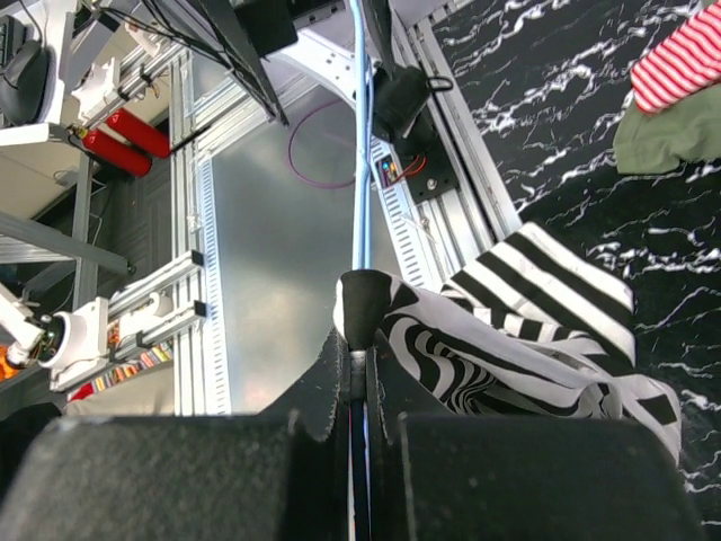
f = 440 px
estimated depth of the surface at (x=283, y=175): 80.6 cm.
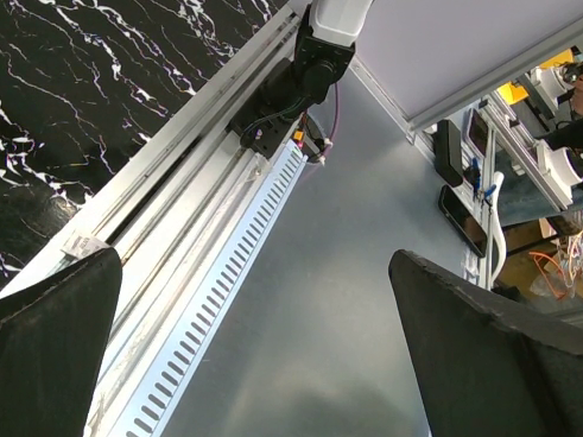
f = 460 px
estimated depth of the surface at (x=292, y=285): 54.5 cm.
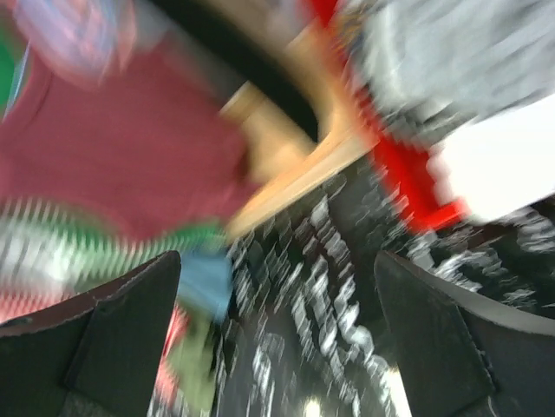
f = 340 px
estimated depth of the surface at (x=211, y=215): 50.6 cm.
